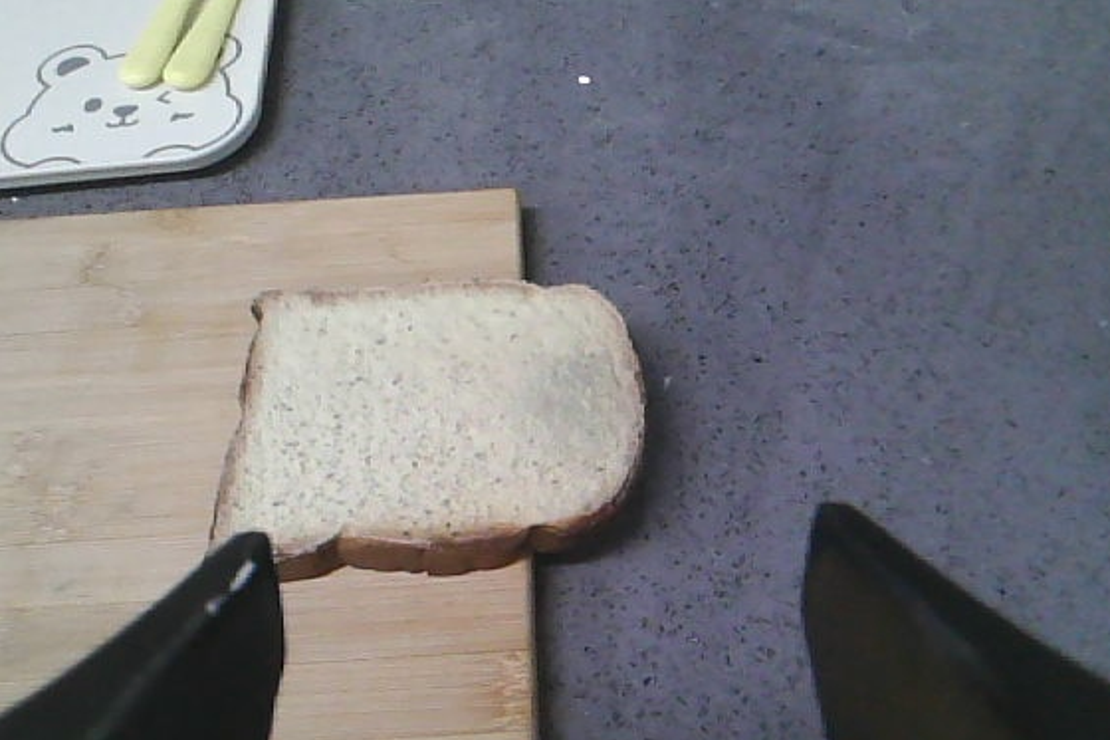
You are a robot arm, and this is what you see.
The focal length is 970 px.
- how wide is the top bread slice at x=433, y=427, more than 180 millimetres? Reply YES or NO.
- NO.
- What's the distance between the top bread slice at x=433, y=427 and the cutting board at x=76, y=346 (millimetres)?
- 152 millimetres.
